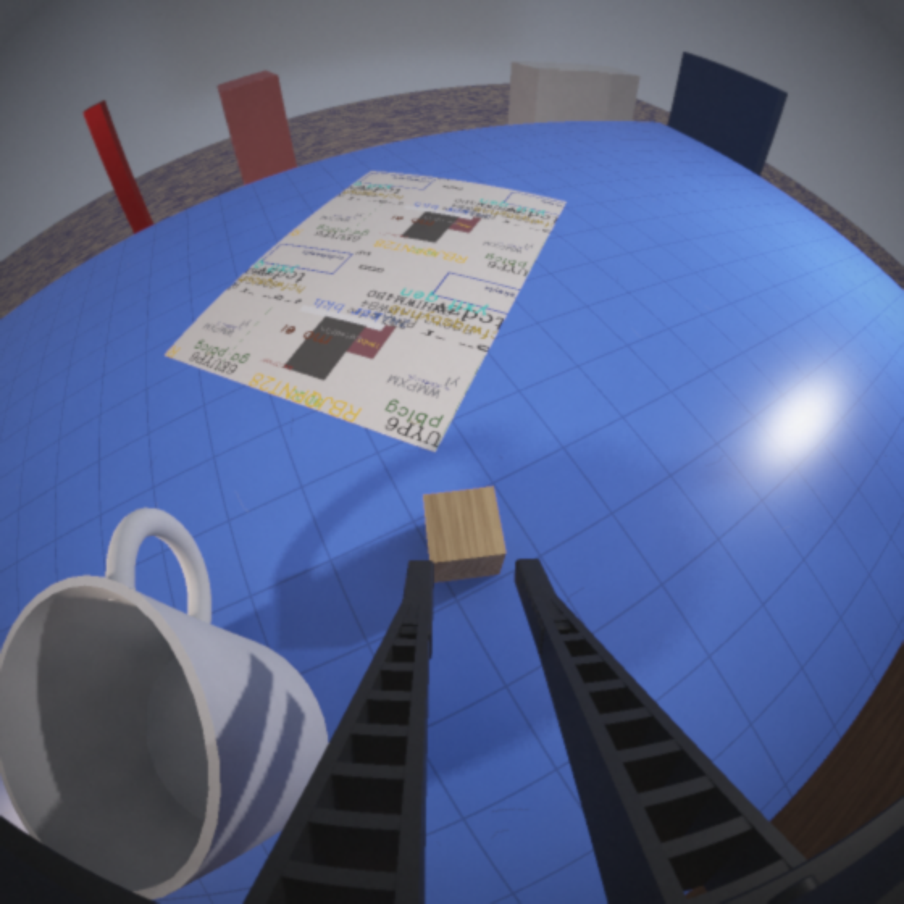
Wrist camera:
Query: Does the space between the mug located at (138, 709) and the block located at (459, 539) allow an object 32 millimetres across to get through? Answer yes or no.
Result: Yes
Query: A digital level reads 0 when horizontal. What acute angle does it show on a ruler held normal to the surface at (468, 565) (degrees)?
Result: 1
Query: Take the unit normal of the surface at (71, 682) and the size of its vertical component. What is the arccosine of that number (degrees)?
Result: 90
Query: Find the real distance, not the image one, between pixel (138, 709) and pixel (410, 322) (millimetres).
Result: 257
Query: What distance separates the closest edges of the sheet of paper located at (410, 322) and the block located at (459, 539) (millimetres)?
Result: 36
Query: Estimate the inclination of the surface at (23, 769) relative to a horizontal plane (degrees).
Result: 90
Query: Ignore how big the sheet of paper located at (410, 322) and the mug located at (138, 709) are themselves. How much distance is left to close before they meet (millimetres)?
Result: 100
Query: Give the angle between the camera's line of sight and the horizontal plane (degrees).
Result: 58
